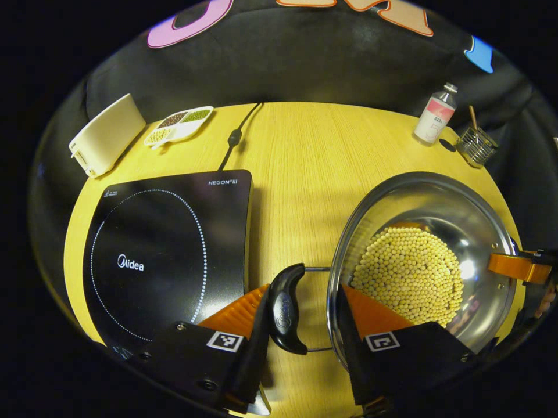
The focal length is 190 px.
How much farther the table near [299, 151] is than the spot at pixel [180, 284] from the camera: 0.129 metres.
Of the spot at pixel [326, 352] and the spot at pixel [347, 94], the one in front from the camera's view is the spot at pixel [326, 352].
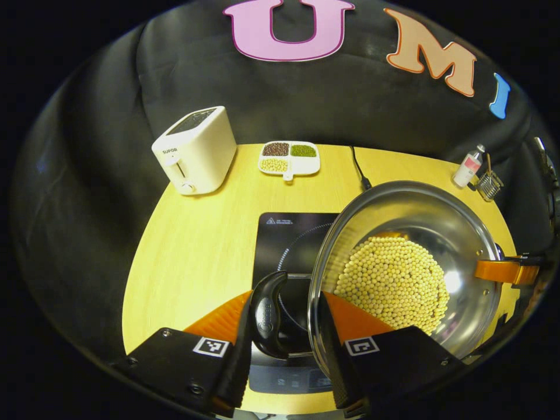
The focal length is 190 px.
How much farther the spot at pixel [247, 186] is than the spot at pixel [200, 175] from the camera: 0.055 metres.
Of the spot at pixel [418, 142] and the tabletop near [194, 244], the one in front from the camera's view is the tabletop near [194, 244].
